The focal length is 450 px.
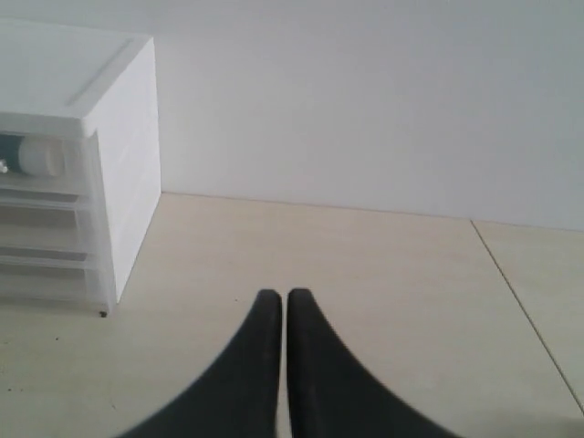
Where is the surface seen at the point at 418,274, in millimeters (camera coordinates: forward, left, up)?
(626, -177, -103)

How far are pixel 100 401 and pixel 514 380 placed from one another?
1.413 feet

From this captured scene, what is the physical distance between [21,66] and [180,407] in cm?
47.7

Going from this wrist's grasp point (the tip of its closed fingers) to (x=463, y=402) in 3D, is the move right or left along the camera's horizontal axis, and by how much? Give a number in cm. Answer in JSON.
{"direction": "right", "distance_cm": 17.9}

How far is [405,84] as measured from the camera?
0.613 meters

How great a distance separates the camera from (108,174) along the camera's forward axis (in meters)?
0.438

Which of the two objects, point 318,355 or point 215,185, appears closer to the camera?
point 318,355

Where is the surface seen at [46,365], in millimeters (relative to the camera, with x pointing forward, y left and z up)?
(448, 241, -163)

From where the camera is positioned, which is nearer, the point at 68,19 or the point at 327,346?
the point at 327,346

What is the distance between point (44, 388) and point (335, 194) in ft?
1.512

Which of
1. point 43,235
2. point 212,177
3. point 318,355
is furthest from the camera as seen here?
point 212,177

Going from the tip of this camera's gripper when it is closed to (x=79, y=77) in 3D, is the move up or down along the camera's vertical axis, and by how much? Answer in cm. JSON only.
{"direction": "up", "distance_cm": 15.1}

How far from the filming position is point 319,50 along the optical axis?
1.917 ft

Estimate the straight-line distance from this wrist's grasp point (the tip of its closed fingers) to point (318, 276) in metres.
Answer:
0.486

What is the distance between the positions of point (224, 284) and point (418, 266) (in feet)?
0.899

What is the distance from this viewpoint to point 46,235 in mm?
465

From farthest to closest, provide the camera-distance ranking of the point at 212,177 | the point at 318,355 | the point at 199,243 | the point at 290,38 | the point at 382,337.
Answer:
the point at 212,177 → the point at 199,243 → the point at 290,38 → the point at 382,337 → the point at 318,355

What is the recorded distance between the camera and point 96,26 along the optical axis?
56.5 cm

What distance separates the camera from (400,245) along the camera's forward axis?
67.6 centimetres

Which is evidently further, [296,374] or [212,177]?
[212,177]

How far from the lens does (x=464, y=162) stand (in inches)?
27.05

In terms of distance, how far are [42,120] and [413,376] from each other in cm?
43.7

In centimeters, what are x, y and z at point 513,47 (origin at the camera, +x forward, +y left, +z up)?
(58.5, -28.7, 19.7)

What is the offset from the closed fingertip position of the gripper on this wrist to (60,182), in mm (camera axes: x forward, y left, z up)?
(308, 216, 49)

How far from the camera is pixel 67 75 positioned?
43.6 centimetres

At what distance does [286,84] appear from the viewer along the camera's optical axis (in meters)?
0.611

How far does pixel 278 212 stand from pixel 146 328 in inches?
11.10
